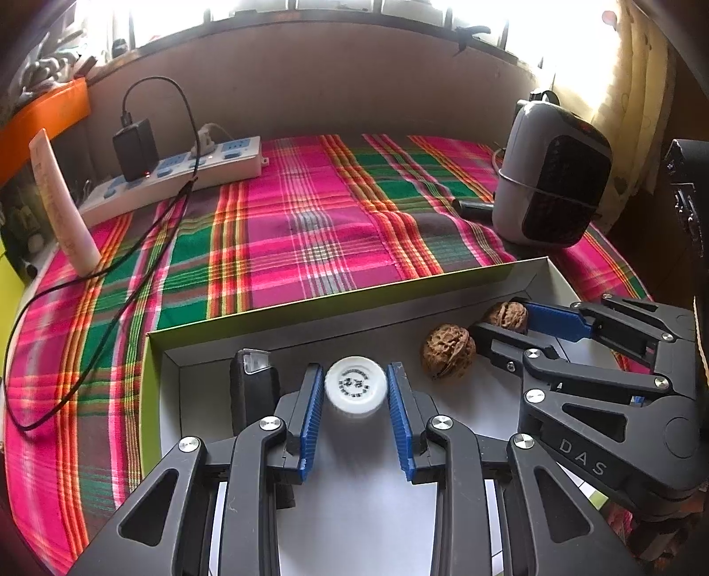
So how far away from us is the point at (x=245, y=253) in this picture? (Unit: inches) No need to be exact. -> 7
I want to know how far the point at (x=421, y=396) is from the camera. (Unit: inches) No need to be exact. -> 4
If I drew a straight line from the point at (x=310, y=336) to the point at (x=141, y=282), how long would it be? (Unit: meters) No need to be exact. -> 0.14
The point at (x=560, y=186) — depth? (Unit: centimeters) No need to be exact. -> 15
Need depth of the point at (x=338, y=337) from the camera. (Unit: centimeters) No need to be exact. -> 14
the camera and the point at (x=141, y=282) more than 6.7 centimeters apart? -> yes
